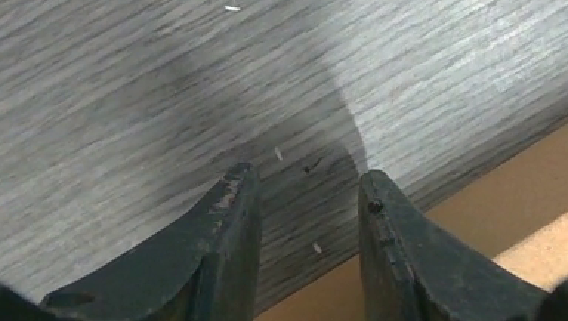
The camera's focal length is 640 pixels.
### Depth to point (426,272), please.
About 84 mm.

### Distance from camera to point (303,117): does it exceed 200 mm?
No.

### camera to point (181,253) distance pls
About 93 mm.

